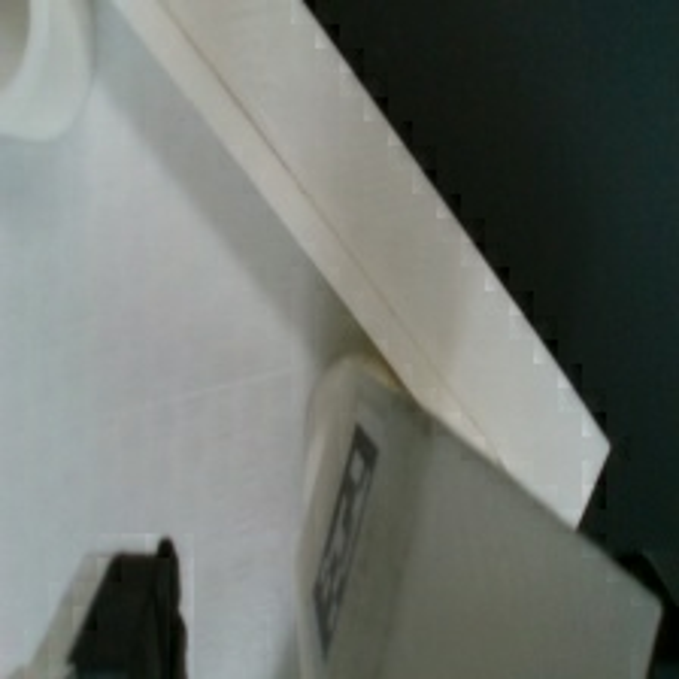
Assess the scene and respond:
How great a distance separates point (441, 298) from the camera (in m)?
0.123

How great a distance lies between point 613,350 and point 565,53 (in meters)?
0.056

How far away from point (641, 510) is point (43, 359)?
0.633ft

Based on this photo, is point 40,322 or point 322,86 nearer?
point 322,86

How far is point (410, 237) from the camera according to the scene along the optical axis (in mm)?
121

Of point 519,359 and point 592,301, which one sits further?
point 592,301

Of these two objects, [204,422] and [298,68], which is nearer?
[298,68]

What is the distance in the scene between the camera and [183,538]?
151 millimetres

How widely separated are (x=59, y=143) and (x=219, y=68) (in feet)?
0.187

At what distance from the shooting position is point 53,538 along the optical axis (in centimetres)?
14.7

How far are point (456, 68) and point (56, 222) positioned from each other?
0.396 feet

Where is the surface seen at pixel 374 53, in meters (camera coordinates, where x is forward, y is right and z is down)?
(0.143, 0.009, -0.047)

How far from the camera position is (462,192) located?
0.149 meters

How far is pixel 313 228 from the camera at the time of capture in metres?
0.119

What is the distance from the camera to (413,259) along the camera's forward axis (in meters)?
0.121

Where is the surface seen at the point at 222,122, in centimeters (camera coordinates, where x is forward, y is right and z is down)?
(11.5, -2.9, -2.9)

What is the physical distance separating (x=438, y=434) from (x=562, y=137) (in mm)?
117

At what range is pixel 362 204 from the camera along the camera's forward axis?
0.119 m

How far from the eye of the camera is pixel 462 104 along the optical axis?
0.147 metres

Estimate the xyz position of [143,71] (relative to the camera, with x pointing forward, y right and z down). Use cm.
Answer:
(13.7, -5.7, -4.2)

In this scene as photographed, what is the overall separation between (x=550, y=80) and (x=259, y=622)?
13.3 centimetres
